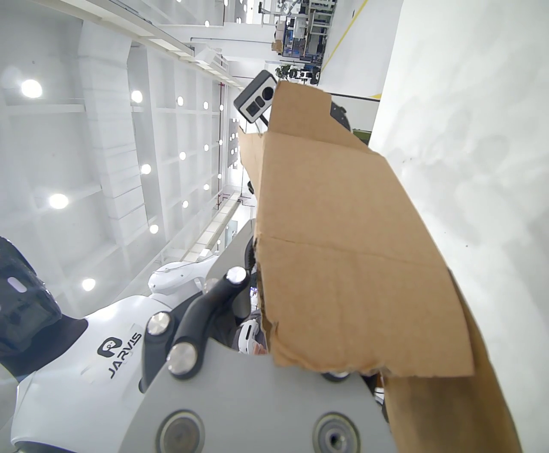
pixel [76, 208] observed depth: 3.764 m
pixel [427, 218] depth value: 0.303 m
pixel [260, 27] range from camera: 5.043 m
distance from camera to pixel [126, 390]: 0.275 m
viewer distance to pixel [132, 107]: 4.558 m
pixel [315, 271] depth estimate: 0.072 m
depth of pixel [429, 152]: 0.310 m
